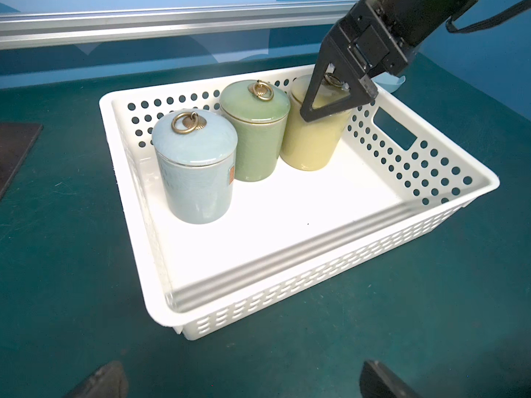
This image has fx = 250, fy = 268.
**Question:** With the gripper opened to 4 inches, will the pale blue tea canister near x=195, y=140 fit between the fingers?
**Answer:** yes

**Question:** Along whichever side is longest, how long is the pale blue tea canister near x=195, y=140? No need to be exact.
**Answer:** 4 inches

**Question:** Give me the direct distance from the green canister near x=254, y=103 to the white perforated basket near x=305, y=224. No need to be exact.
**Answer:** 5 inches

